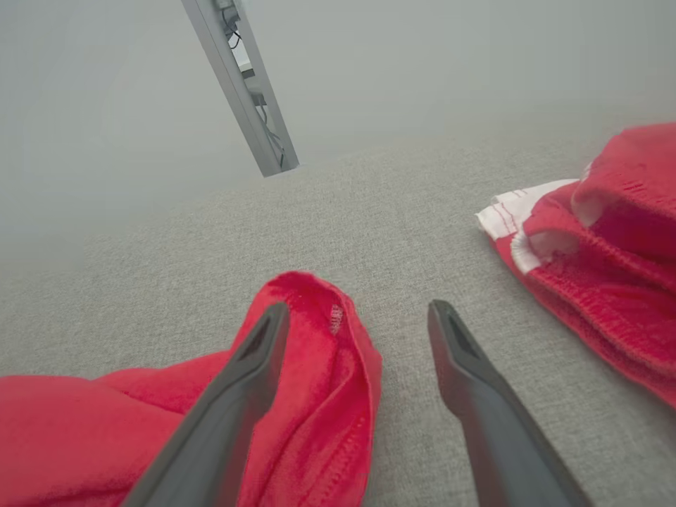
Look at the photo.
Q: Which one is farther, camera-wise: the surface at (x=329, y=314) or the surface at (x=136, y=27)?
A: the surface at (x=136, y=27)
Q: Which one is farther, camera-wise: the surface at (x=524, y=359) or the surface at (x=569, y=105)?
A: the surface at (x=569, y=105)
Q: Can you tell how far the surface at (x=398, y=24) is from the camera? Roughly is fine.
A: 0.53 m
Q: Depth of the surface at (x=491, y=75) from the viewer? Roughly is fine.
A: 0.59 m
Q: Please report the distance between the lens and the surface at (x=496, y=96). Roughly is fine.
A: 0.61 m
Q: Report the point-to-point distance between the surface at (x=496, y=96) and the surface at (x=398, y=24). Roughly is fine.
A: 0.21 m
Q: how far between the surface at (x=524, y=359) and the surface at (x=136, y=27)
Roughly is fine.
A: 0.63 m
